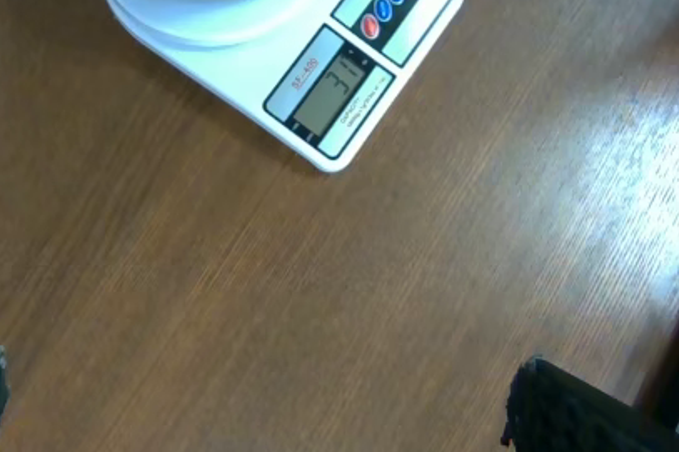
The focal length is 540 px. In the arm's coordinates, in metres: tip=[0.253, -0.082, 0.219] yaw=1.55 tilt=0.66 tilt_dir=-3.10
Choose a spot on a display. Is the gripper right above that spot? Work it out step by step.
Display: at (337, 84)
Spot straight below the gripper: (280, 328)
Offset right in the image ≈ 0.035 m
Offset up in the image ≈ 0.145 m
Image right, in the arm's axes = (cos(yaw), sin(yaw)) = (cos(1.55), sin(1.55)) = (0.021, 1.000)
Image up, in the arm's axes = (-sin(yaw), cos(yaw)) = (-1.000, 0.021)
Move = offset right × image right + offset up × image up = 0.035 × (0.021, 1.000) + 0.145 × (-1.000, 0.021) = (-0.144, 0.038) m
New position = tip + move = (0.253, -0.082) + (-0.144, 0.038) = (0.109, -0.044) m
Distance to move = √((-0.144)² + 0.038²) = 0.149 m
Lined up (within 0.02 m)? 0.149 ≥ 0.02, so no
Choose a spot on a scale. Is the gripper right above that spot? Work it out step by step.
Scale: at (304, 52)
Spot straight below the gripper: (280, 328)
Offset right in the image ≈ 0.015 m
Offset up in the image ≈ 0.163 m
Image right, in the arm's axes = (cos(yaw), sin(yaw)) = (cos(1.55), sin(1.55)) = (0.021, 1.000)
Image up, in the arm's axes = (-sin(yaw), cos(yaw)) = (-1.000, 0.021)
Move = offset right × image right + offset up × image up = 0.015 × (0.021, 1.000) + 0.163 × (-1.000, 0.021) = (-0.163, 0.018) m
New position = tip + move = (0.253, -0.082) + (-0.163, 0.018) = (0.090, -0.064) m
Distance to move = √((-0.163)² + 0.018²) = 0.164 m
Lined up (within 0.02 m)? 0.164 ≥ 0.02, so no
